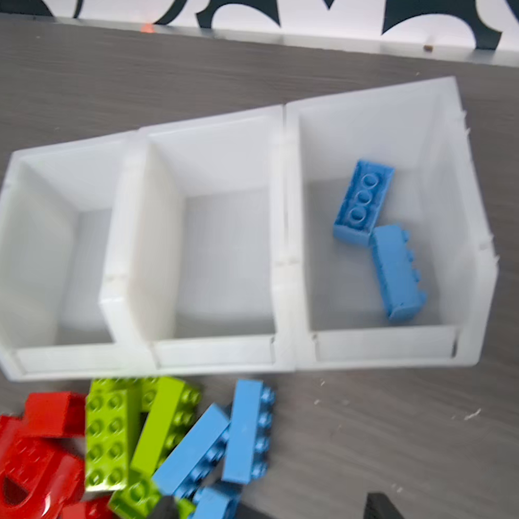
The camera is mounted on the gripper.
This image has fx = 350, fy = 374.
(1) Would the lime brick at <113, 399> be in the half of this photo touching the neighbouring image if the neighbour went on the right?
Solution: no
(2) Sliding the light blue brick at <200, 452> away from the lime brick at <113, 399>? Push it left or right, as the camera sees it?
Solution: right
